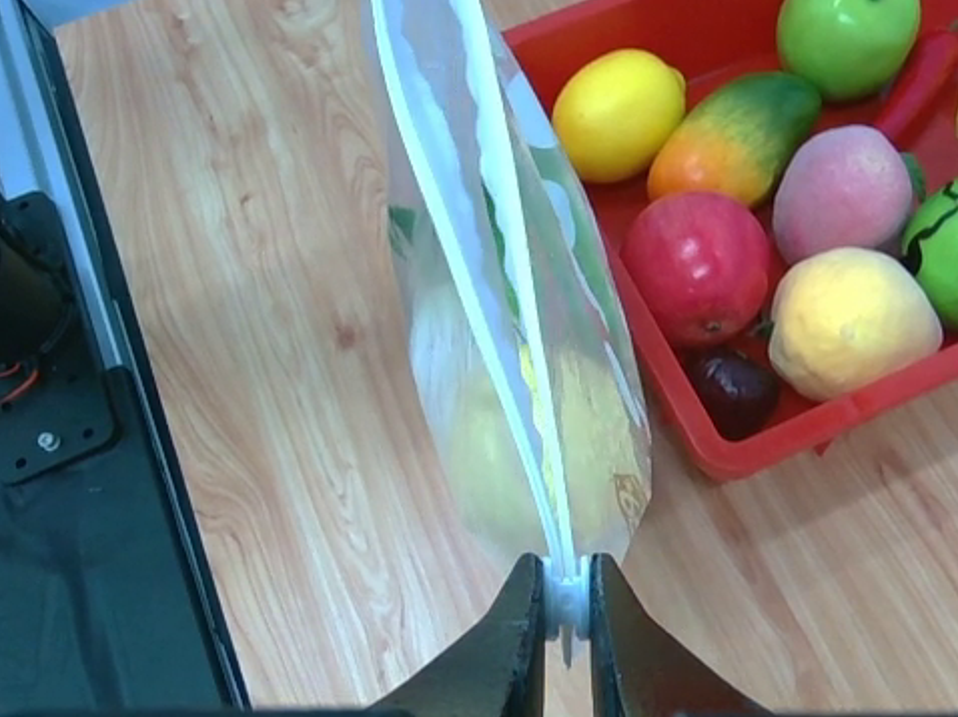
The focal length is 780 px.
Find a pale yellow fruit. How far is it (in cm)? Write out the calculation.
Pixel: (854, 317)
Edges: (770, 355), (915, 282)
Apparent size = √((915 − 770)² + (355 − 282)²) = 162 px
Physical size ≈ 7.6 cm
Depth = focal length × physical size ÷ apparent size = 780 × 7.6 ÷ 162 = 36.6 cm
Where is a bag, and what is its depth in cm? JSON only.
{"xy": [526, 373], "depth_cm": 14.1}
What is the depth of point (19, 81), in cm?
54.9
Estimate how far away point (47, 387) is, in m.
0.456
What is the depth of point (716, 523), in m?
0.415
